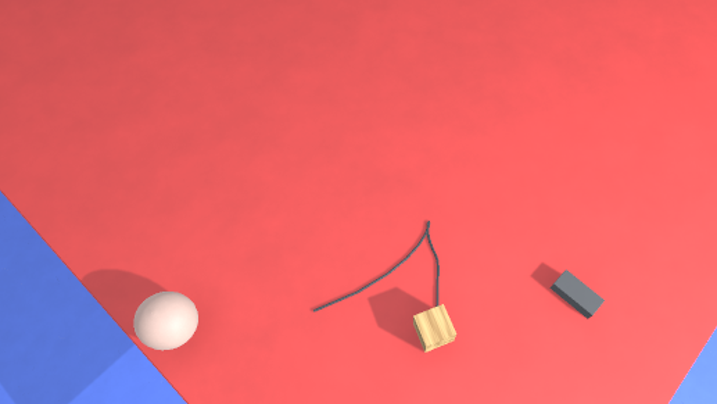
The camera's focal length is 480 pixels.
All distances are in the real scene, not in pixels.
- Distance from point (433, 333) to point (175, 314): 0.288m
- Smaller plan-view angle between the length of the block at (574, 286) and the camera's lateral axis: 46 deg
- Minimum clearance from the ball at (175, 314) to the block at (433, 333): 0.252m
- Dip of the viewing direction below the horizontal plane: 62 deg
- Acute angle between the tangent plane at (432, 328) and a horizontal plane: 0 deg
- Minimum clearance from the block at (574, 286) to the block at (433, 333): 0.139m
